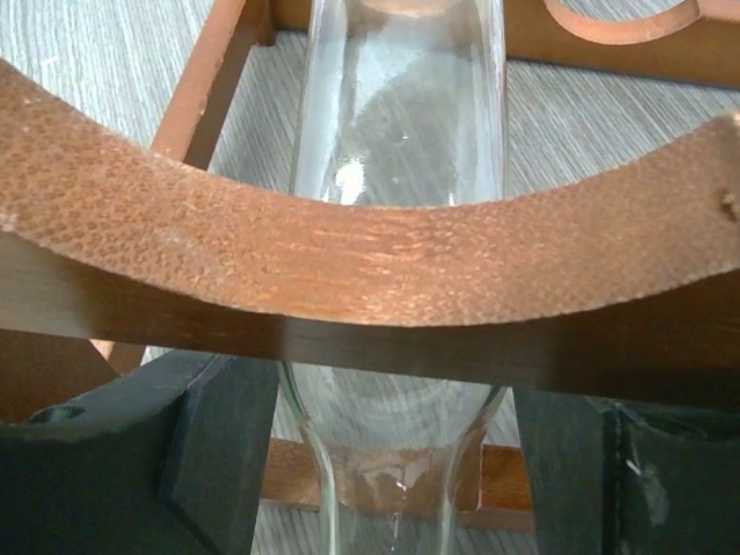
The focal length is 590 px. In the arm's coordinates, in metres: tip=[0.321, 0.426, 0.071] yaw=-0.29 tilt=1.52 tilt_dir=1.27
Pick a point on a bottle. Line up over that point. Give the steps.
Bottle: at (397, 445)
Spot straight below the gripper: (374, 387)
Gap right in the picture ≈ -0.001 m
Gap up in the picture ≈ -0.044 m
Picture right, in the arm's axes = (cos(yaw), sin(yaw)) = (cos(-0.29), sin(-0.29)) = (0.958, -0.286)
Picture up, in the arm's axes = (-sin(yaw), cos(yaw)) = (0.286, 0.958)
Move = gap right × picture right + gap up × picture up = -0.001 × (0.958, -0.286) + (-0.044) × (0.286, 0.958) = (-0.014, -0.042) m
Goal = tip + move = (0.321, 0.426) + (-0.014, -0.042) = (0.307, 0.384) m
Length of the move = √((-0.014)² + (-0.042)²) = 0.044 m
Already lined up (within 0.02 m)? 0.044 ≥ 0.02, so no
